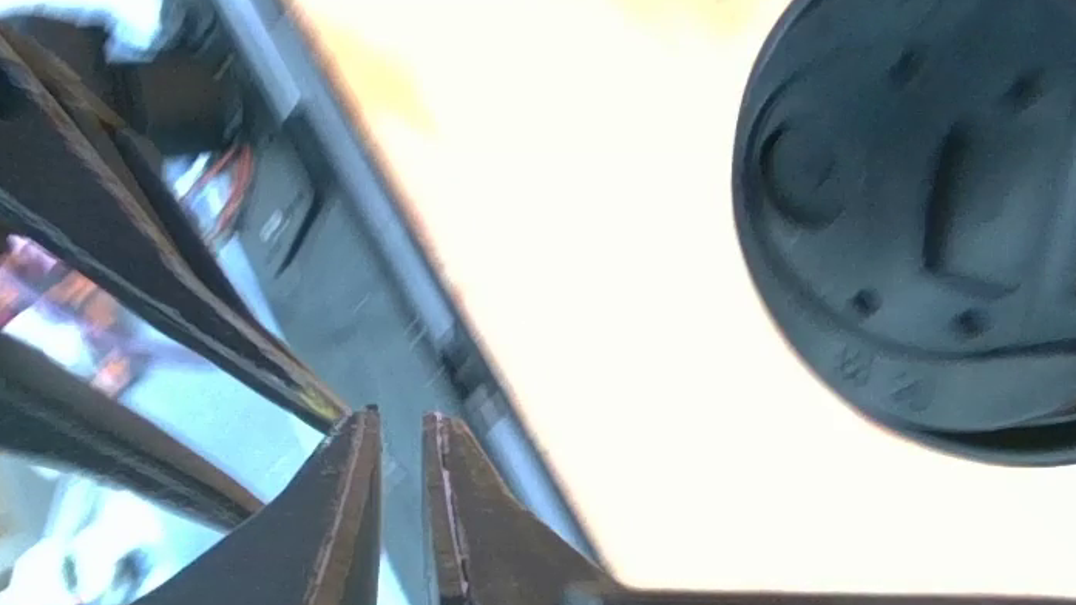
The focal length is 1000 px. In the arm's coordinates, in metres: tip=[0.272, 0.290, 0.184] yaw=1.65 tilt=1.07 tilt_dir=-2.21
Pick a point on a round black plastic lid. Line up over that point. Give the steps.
Round black plastic lid: pixel (1035, 193)
Going straight down, the gripper lands at: (974, 273)
Gap right in the image: about 0.052 m
Gap up in the image: about 0.035 m
Image right, in the arm's axes = (cos(yaw), sin(yaw)) = (cos(1.65), sin(1.65)) = (-0.079, 0.997)
Image up, in the arm's axes = (-sin(yaw), cos(yaw)) = (-0.997, -0.079)
Move = gap right * image right + gap up * image up = 0.052 * (-0.079, 0.997) + 0.035 * (-0.997, -0.079) = (-0.039, 0.049) m
Goal = tip + move = (0.272, 0.290) + (-0.039, 0.049) = (0.233, 0.339) m
Distance to move = sqrt((-0.039)^2 + 0.049^2) = 0.063 m
Lined up before the move (within 0.02 m)? 0.063 >= 0.02, so no
